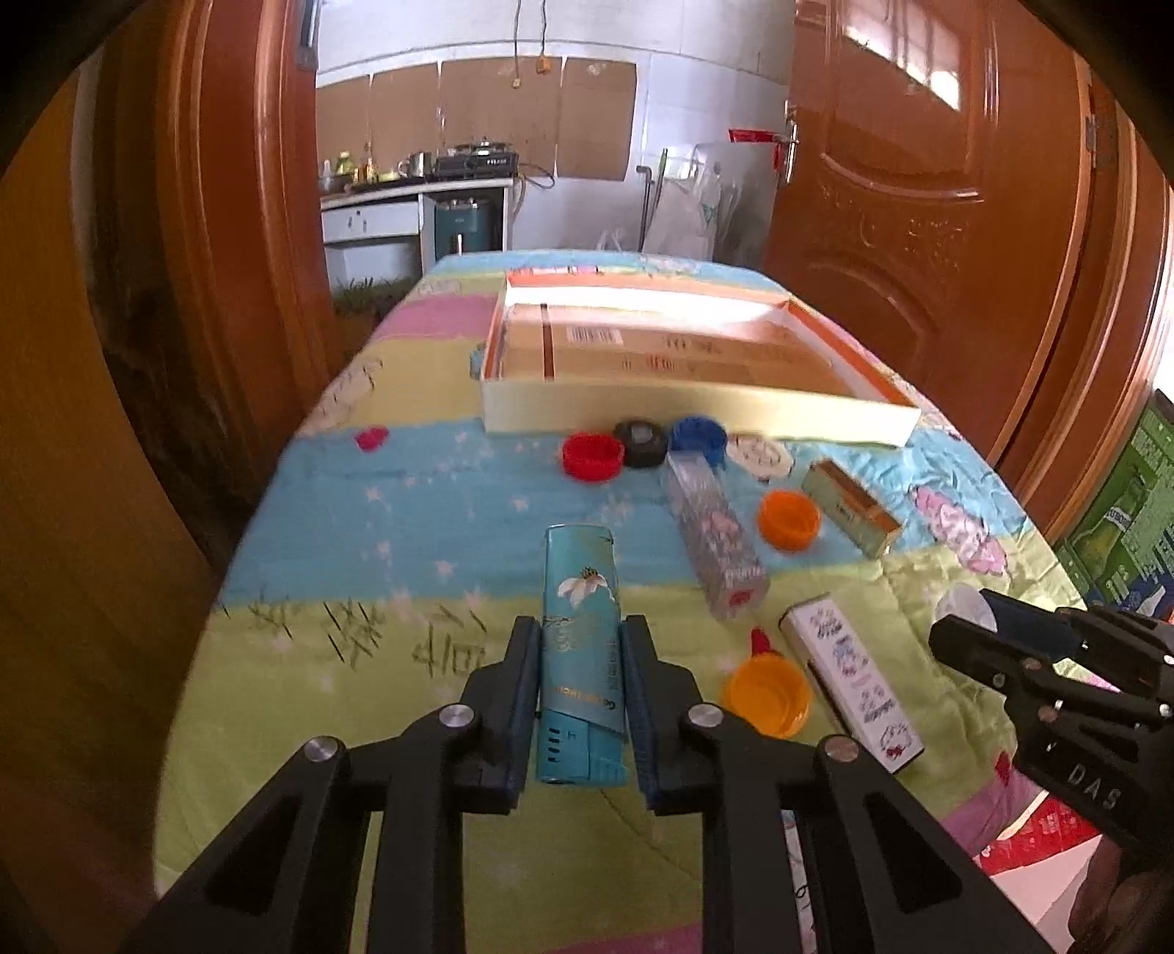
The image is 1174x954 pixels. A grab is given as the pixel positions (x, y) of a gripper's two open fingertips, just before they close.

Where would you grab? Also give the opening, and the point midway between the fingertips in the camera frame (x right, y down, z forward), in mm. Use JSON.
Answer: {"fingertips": [[662, 534], [746, 526]], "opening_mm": 41, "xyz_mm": [54, 8, 191]}

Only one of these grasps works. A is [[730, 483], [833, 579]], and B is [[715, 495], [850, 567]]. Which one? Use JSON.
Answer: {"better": "A", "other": "blocked"}

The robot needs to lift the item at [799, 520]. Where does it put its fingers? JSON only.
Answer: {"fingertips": [[739, 499], [833, 550]]}

